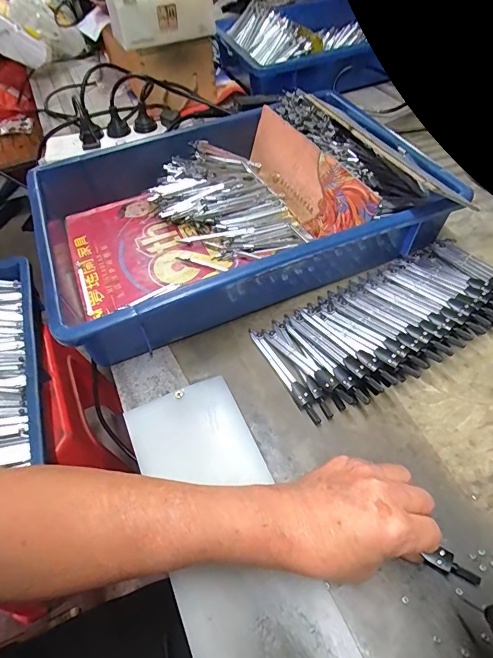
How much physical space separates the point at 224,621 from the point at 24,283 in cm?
56.0

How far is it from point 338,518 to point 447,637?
0.108m

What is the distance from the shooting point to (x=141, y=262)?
1.467 feet

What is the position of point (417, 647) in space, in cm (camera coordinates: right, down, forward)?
(10.7, 19.9, 23.9)

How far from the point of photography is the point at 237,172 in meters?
0.515

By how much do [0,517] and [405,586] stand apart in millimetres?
258

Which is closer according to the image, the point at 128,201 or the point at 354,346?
the point at 354,346

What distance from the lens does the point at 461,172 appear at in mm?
508

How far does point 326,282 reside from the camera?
421 millimetres

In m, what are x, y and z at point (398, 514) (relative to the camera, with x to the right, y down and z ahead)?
(0.089, 0.108, 0.223)

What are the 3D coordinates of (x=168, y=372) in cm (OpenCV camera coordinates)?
(-7.5, 4.2, 36.7)

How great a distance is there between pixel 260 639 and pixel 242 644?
11 mm

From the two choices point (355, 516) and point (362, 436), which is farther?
point (362, 436)

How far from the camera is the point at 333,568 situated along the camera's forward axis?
22.5 cm

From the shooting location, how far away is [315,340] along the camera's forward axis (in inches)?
14.04

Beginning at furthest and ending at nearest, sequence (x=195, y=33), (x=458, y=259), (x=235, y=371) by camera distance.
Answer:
(x=195, y=33)
(x=458, y=259)
(x=235, y=371)

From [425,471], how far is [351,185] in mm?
278

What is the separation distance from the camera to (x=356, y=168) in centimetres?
40.5

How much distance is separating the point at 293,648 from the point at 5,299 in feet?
1.930

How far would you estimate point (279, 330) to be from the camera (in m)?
0.383

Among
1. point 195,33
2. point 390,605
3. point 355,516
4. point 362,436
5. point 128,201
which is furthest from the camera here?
point 195,33

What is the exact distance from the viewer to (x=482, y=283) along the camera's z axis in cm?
37.4
